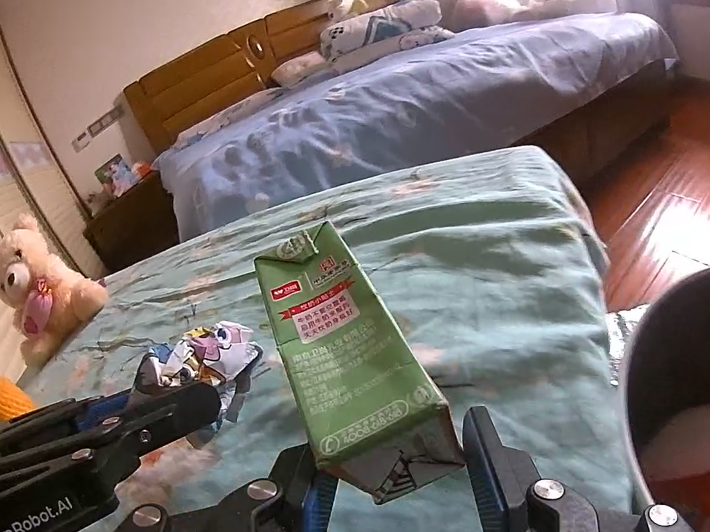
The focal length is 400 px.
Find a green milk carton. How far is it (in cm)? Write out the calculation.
Location: (345, 347)
Opposite edges: (294, 398), (403, 335)
Apparent span = √((403 - 294)² + (398 - 335)²) = 126 px
Actual span ≈ 3.1 cm
Depth = focal length · actual span / apparent span = 400 · 3.1 / 126 = 9.8 cm
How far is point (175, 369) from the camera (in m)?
0.144
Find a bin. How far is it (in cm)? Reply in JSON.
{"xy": [682, 322], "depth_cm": 19.3}
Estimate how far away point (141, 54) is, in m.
1.658
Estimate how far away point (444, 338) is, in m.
0.200
